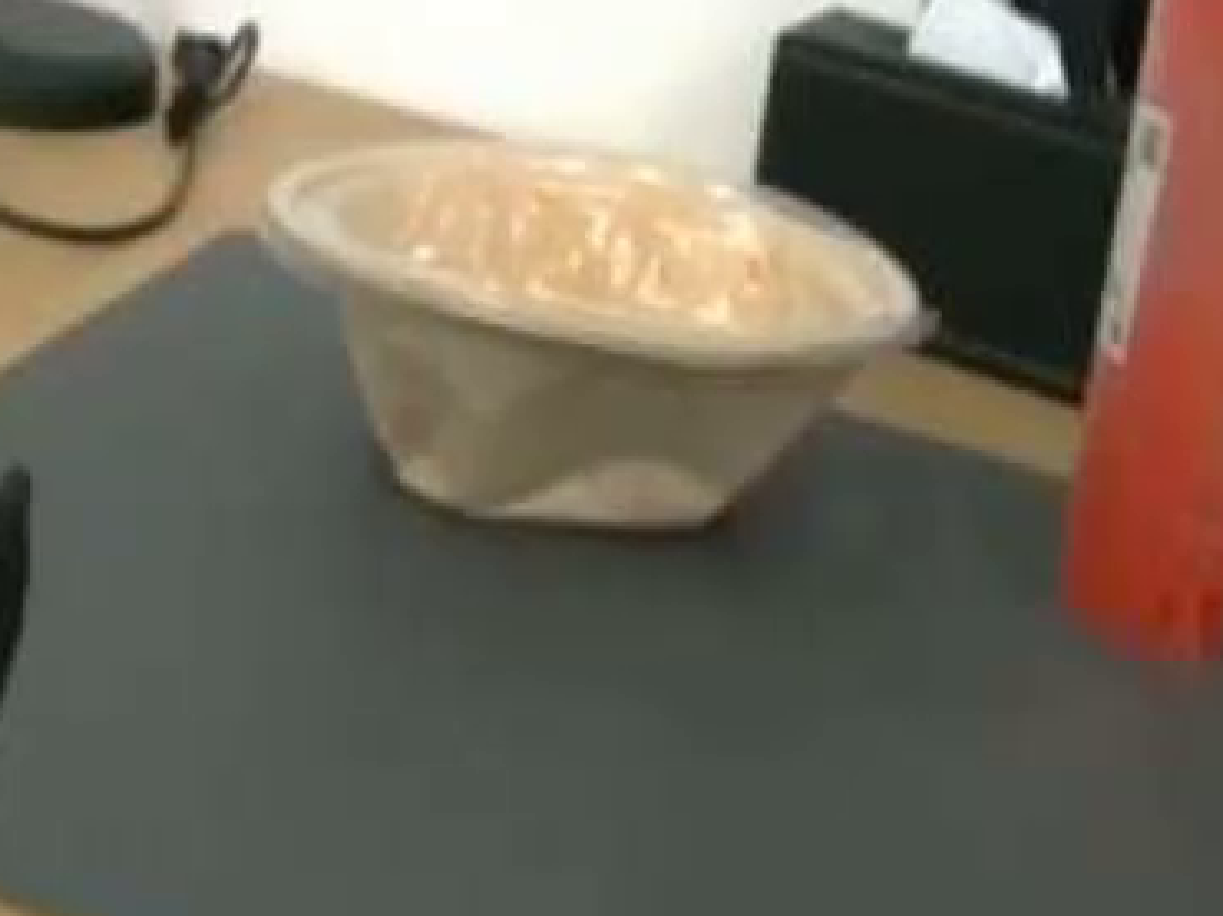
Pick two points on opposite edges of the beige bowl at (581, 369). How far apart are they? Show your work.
True size ~ 12.2 cm
Opposite edges: (562, 519), (610, 158)
Size in pixels = sqrt((610 - 562)**2 + (519 - 158)**2) = 364 px
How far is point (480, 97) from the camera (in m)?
0.96
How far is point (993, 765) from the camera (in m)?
0.44
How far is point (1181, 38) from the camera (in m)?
0.47
